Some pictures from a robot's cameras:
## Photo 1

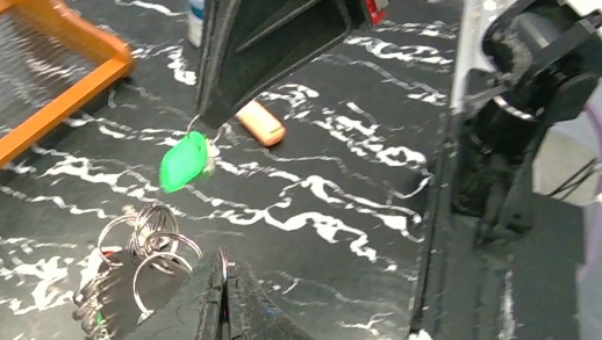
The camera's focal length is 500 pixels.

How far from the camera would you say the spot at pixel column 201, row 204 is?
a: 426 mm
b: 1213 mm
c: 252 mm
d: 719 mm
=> a
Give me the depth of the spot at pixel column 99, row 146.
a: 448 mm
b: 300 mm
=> a
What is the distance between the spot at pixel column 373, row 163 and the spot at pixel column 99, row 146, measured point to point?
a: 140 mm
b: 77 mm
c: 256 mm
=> c
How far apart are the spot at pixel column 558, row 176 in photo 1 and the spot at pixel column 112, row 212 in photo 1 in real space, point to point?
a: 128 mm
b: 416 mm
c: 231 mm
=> b
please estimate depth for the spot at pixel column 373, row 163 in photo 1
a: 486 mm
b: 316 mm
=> a
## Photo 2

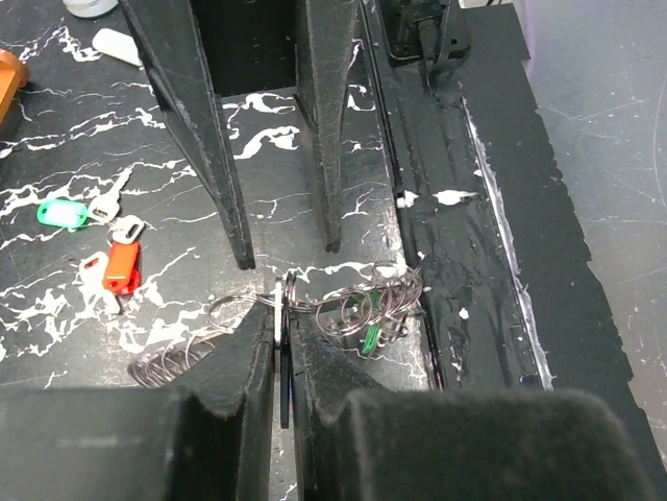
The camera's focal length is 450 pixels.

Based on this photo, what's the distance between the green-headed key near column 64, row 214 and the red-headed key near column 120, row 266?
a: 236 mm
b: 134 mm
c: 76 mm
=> c
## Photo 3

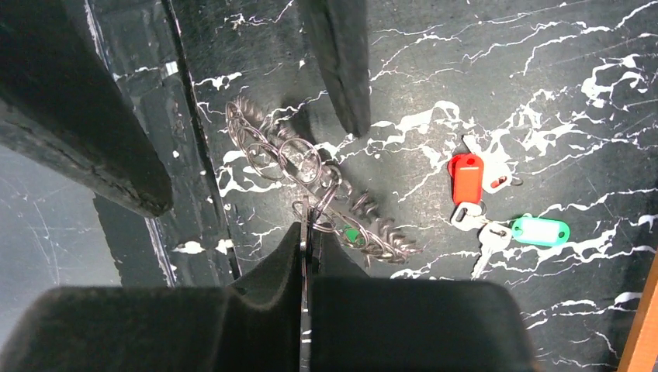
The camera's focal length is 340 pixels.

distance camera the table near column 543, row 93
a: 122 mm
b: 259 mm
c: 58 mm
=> b
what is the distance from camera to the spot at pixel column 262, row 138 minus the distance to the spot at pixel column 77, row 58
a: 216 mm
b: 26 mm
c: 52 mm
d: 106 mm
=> a
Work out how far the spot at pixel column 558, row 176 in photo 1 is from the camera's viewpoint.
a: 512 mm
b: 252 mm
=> a
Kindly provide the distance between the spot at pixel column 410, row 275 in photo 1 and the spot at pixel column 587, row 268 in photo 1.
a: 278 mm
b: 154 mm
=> b
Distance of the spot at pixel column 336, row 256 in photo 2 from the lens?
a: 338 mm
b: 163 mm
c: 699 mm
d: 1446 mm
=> a
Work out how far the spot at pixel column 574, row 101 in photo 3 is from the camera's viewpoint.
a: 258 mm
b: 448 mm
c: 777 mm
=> a
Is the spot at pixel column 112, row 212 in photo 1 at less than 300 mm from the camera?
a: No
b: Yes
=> a
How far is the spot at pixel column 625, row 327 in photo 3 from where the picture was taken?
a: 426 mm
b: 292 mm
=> b
